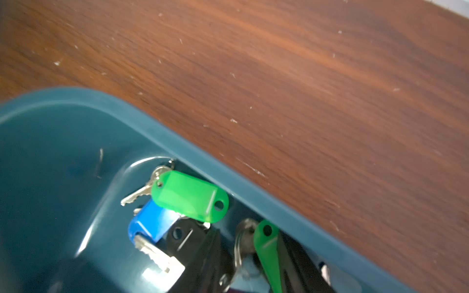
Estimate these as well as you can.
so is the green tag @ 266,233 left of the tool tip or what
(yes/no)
No.
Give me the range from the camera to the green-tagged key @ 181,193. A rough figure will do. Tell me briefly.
From where the picture was taken, the green-tagged key @ 181,193 is about 11 cm away.
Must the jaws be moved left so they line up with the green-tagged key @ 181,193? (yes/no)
Yes.
